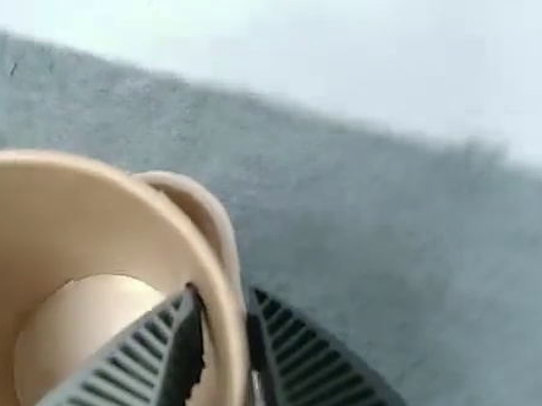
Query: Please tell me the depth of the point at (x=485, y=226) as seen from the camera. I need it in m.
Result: 0.338 m from the camera.
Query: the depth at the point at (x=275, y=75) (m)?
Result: About 0.343 m.
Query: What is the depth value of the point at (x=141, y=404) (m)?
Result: Its depth is about 0.092 m.
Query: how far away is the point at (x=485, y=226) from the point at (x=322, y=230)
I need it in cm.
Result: Somewhere around 10.1 cm.
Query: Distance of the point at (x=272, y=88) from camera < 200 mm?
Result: No
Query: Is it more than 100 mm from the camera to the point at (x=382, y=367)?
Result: Yes
